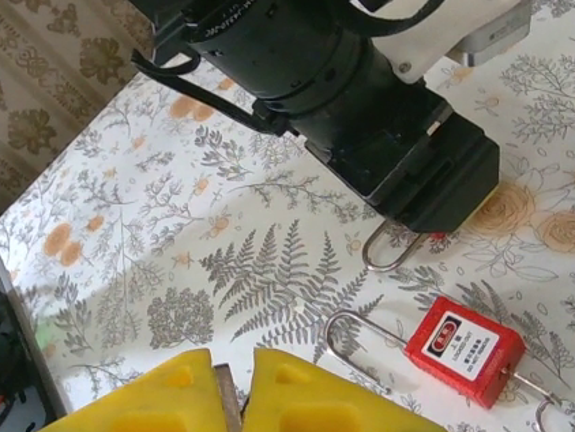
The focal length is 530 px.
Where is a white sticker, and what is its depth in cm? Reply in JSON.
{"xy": [459, 344], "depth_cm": 27.1}
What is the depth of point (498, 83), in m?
0.380
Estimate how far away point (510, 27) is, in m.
0.254
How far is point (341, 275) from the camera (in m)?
0.358
